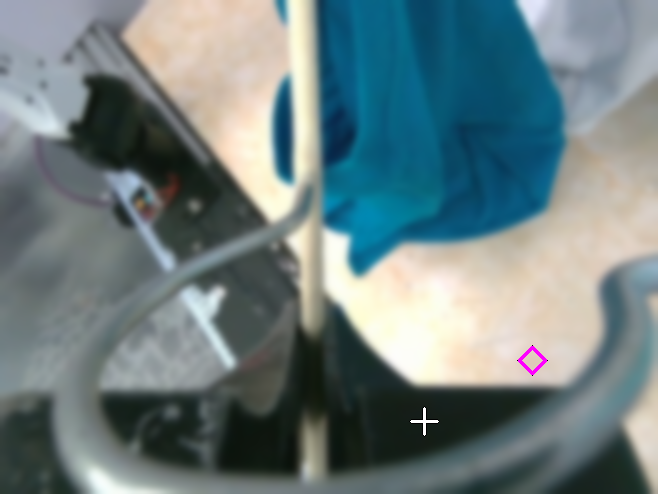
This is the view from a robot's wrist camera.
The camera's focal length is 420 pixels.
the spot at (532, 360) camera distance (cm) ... 35.1
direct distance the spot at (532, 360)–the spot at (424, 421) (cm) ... 36.7
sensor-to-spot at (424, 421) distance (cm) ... 3.2
